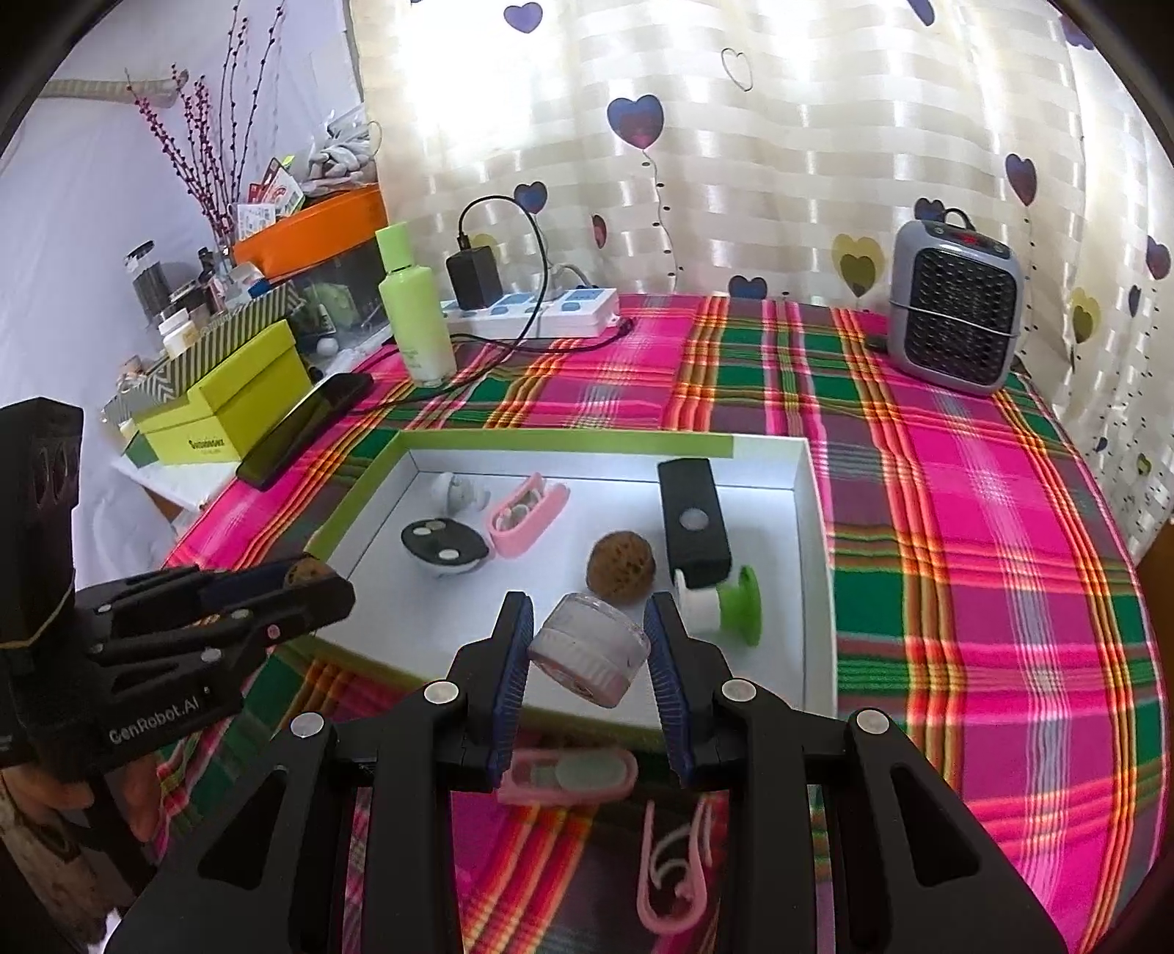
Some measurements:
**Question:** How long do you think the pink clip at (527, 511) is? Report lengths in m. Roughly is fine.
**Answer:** 0.05 m.

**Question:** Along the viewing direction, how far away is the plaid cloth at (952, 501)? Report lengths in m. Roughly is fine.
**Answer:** It's roughly 0.20 m from the lens.

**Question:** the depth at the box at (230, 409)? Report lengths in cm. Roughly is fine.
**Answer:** 36 cm.

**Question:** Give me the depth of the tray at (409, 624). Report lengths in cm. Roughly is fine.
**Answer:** Around 21 cm.

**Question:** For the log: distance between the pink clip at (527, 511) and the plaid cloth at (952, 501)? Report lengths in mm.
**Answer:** Approximately 246 mm.

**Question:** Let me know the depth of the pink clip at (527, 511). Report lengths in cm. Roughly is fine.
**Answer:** That's 23 cm.

